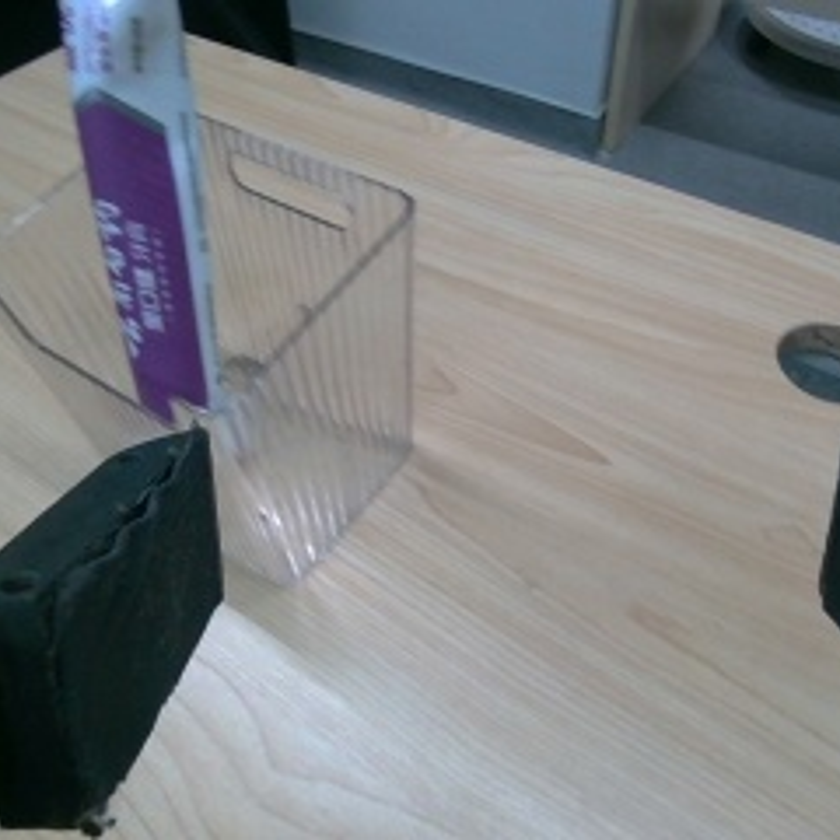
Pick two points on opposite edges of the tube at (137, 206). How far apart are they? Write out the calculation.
Real size ~ 3.3 cm
Edges: (97, 212), (201, 197)
Apparent size = sqrt((201 - 97)**2 + (212 - 197)**2) = 105 px
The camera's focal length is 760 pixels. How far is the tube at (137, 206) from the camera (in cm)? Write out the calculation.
Depth = focal length * real size / apparent size = 760 * 3.3 / 105 = 23.9 cm
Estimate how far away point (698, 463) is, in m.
0.305
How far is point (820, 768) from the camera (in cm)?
23.2
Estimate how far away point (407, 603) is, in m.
0.267
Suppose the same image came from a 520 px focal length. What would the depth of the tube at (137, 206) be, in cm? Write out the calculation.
Depth = focal length * real size / apparent size = 520 * 3.3 / 105 = 16.3 cm
